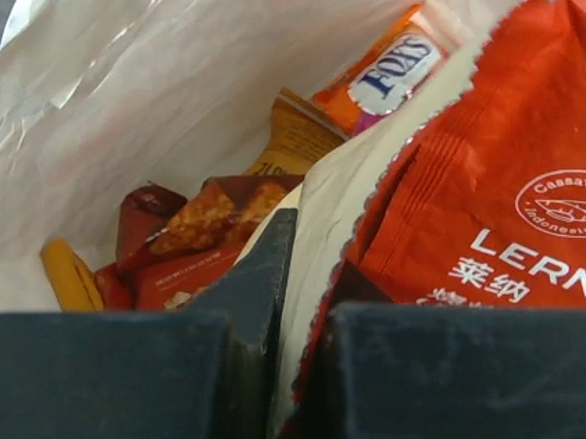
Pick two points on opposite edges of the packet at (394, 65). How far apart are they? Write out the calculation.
True size ≈ 8.4 cm
Edge pixels: (333, 123), (438, 26)
Size in pixels = √((438 − 333)² + (123 − 26)²) = 143 px
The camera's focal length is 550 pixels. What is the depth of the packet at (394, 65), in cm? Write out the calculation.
Depth = focal length × true size / size in pixels = 550 × 8.4 / 143 = 32.3 cm
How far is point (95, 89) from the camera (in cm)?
18.7
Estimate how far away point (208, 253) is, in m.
0.29
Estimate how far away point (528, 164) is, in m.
0.13
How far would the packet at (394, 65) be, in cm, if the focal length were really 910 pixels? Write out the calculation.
Depth = focal length × true size / size in pixels = 910 × 8.4 / 143 = 53.5 cm
